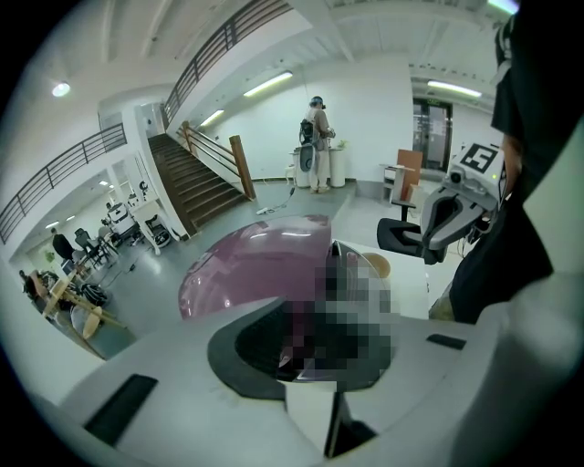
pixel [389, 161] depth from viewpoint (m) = 2.060
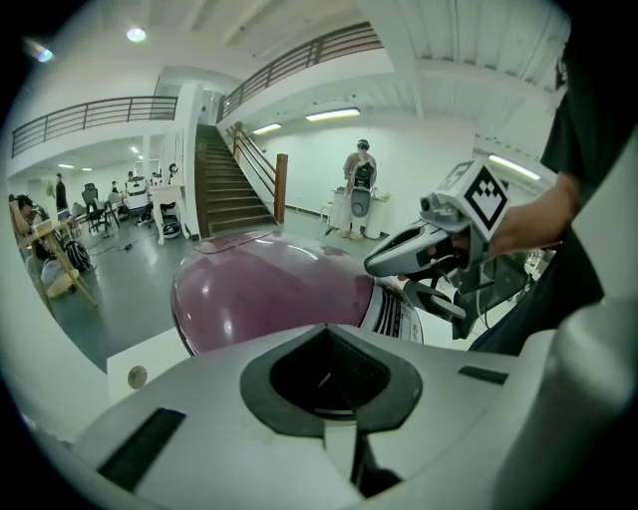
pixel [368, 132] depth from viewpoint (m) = 2.390
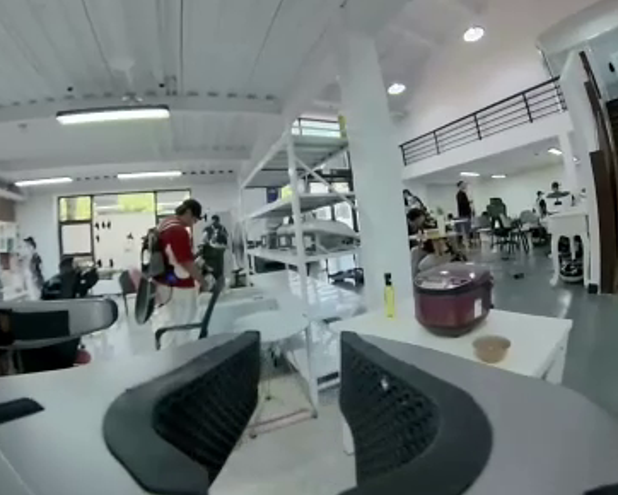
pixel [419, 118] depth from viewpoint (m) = 7.278
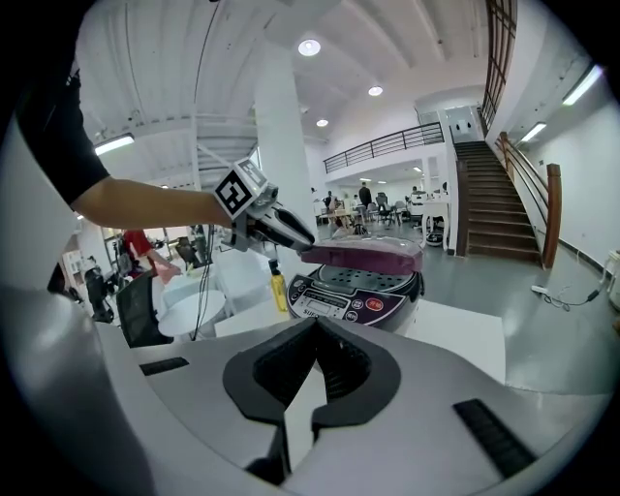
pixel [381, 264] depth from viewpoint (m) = 0.215
